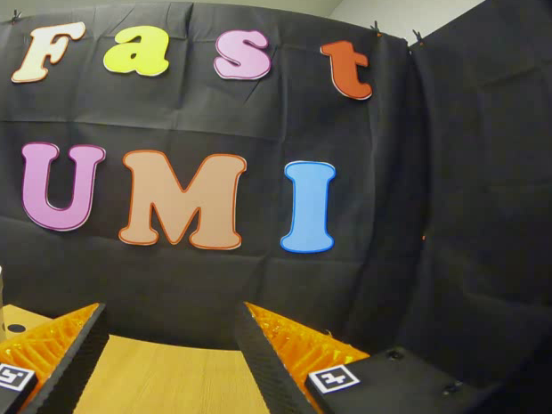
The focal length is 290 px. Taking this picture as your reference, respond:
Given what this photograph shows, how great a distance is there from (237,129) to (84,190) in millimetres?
518

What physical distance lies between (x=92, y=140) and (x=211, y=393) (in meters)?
0.895

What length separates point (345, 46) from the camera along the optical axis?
1010 millimetres

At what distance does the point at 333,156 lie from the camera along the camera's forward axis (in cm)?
92.7

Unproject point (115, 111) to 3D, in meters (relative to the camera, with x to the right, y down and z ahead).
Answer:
(-0.488, -0.353, 0.783)

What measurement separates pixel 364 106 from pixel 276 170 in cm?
45.0

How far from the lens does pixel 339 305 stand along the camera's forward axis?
90.4cm

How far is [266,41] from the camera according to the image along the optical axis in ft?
3.067

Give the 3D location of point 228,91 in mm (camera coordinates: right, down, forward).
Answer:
(-131, -423, 876)

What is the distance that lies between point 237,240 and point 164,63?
0.706 m

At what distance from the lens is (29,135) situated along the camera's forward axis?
70.0 centimetres

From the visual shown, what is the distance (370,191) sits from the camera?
3.105 feet

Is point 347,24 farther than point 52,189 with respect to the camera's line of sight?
Yes

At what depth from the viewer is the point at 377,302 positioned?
94.3cm

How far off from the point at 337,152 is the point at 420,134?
41.6cm

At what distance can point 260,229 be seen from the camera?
0.850 metres

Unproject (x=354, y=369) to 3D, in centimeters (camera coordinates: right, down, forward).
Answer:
(3.4, 6.2, 8.6)

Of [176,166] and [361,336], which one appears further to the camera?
[361,336]

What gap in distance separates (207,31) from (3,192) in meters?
1.003

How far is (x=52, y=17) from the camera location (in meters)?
0.771

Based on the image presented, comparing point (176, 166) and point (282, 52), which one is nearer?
point (176, 166)
